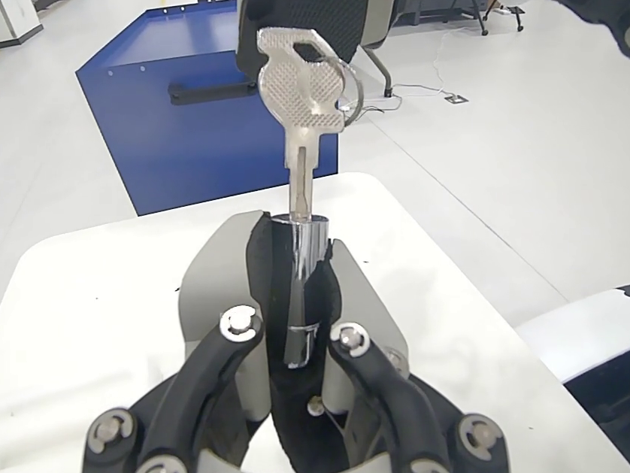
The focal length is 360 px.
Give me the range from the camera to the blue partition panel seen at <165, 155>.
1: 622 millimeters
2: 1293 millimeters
1
